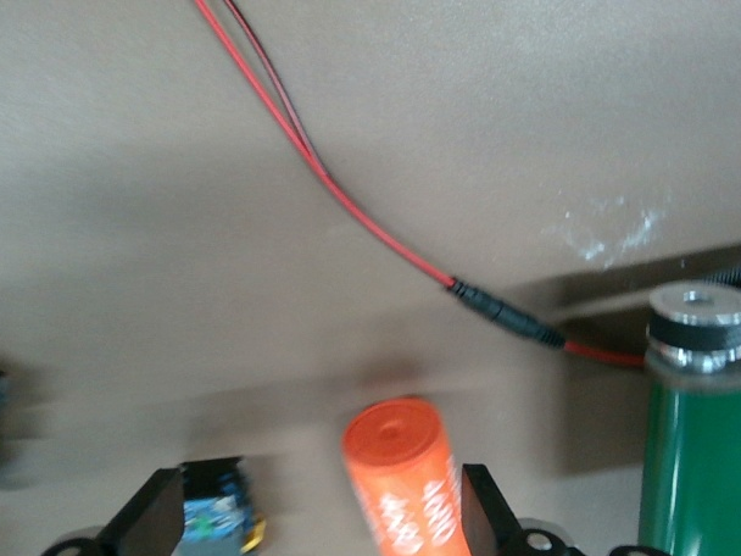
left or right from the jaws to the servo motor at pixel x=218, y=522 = left
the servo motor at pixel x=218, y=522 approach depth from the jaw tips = 2.1 in
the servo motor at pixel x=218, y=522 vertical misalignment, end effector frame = down 1.9 in
